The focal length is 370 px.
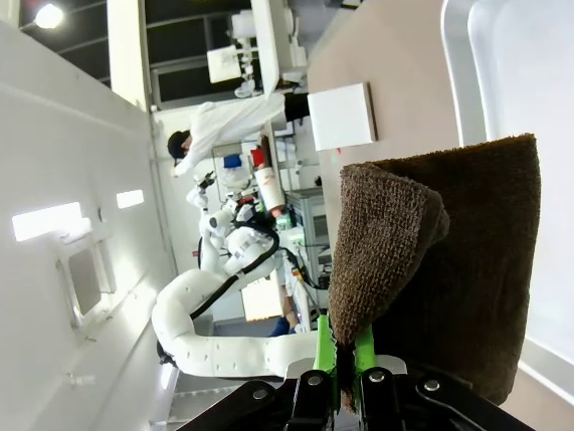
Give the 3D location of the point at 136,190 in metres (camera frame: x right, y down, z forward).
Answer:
(-2.029, -0.353, 4.665)

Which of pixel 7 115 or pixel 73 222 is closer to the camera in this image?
pixel 7 115

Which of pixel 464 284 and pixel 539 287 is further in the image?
pixel 539 287

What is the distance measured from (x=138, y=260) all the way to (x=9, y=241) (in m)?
2.492

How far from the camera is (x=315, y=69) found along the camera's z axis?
0.924 metres

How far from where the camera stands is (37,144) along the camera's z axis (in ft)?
7.582

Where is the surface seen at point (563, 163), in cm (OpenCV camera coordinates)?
(21.7, -4.3, 22.8)

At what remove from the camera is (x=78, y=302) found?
8.538 ft

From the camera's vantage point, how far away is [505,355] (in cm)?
13.1

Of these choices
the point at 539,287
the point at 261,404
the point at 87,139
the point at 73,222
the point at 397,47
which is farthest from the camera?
the point at 87,139

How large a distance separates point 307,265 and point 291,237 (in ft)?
0.725

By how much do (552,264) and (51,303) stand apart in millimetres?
2773

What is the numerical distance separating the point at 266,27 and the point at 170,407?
4.302 meters

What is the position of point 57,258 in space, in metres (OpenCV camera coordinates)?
(-1.743, 0.316, 2.409)

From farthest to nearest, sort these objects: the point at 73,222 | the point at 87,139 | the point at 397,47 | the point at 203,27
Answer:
the point at 203,27 → the point at 87,139 → the point at 73,222 → the point at 397,47

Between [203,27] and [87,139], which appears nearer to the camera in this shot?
[87,139]

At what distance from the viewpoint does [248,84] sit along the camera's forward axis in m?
4.925

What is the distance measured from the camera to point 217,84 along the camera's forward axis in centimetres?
579.8

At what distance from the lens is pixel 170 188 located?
5815 mm

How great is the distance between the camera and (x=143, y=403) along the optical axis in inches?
134.01

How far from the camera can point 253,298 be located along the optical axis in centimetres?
331.6

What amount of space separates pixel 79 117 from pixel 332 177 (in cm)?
318.2

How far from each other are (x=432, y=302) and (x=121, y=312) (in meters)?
3.876
